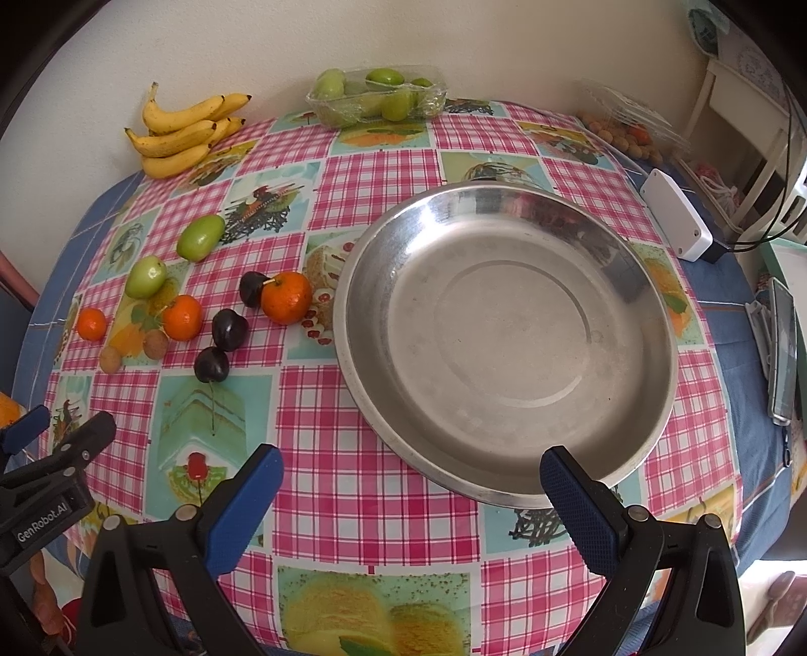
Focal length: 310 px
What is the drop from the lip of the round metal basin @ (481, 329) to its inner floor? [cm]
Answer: 3.1
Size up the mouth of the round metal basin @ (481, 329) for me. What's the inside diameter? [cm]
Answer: 22.2
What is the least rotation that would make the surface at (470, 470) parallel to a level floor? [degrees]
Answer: 64
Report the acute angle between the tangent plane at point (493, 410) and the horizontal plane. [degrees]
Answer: 1
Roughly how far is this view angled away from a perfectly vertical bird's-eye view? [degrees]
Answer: 28
